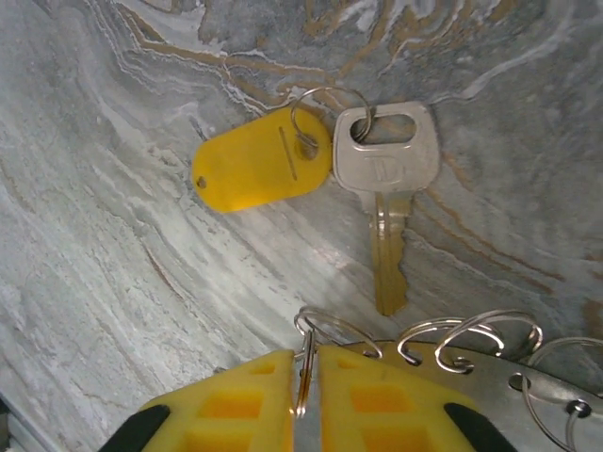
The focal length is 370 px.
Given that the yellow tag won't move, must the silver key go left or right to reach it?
Left.
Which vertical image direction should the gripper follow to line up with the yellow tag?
Up.
